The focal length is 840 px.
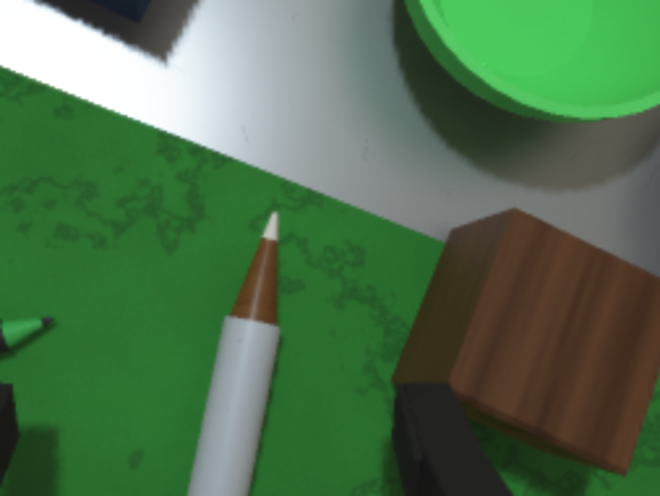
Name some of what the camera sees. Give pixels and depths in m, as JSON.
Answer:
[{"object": "marker", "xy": [223, 473], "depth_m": 0.202}, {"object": "block", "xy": [543, 338], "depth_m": 0.190}]

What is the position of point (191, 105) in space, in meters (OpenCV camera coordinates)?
(-0.038, -0.039, 0.224)

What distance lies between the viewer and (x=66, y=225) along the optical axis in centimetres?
21.4

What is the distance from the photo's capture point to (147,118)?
221 mm

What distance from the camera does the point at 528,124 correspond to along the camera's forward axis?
0.244 meters

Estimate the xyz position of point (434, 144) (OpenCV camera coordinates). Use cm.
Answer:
(2.9, -2.9, 23.8)

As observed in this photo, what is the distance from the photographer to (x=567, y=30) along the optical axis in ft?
0.806

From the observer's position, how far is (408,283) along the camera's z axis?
23.2 cm

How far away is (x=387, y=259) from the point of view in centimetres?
23.1

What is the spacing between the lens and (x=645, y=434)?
0.794 ft

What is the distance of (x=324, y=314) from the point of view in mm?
226
